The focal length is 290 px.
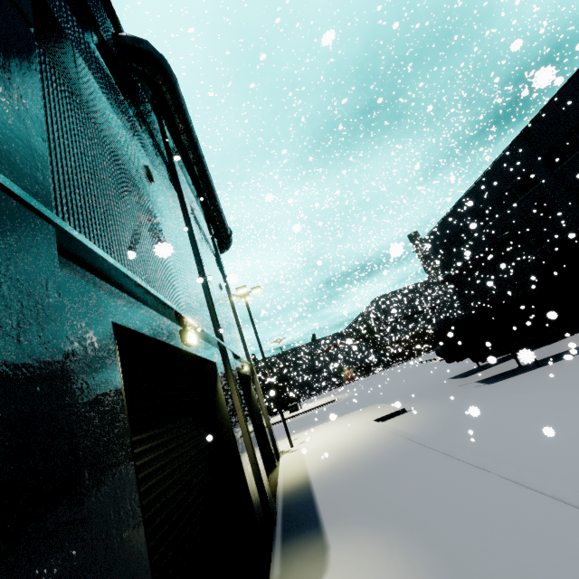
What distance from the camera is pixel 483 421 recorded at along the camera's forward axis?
33.8 feet

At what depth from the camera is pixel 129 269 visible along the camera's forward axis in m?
4.11

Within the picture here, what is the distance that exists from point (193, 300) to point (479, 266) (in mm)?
33018

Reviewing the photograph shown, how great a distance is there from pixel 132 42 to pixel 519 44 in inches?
390

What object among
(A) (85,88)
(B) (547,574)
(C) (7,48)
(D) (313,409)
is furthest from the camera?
(D) (313,409)

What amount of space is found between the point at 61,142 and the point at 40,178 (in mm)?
1435

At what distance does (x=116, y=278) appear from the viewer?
3.29 meters

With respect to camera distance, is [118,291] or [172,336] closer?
[118,291]

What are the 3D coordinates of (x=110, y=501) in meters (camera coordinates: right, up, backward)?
(-1.39, -1.65, -2.26)

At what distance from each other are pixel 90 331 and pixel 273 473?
42.9 feet

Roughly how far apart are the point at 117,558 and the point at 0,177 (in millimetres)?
2769

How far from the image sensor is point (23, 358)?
1.64 m

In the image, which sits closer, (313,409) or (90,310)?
(90,310)

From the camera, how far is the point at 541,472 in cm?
607

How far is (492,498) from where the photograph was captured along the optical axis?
538 cm

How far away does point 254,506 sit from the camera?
691 cm

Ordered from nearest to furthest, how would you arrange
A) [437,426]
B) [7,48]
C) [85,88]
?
[7,48]
[85,88]
[437,426]

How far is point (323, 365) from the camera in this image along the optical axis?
202 feet

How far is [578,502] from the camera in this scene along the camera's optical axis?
4.43 meters

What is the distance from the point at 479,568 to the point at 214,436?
5.17 m

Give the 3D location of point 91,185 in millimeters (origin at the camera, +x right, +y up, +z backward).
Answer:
(-2581, 1364, -3779)

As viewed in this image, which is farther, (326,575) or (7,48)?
(326,575)

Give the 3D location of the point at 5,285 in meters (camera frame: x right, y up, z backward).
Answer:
(-1.65, 0.02, -1.68)
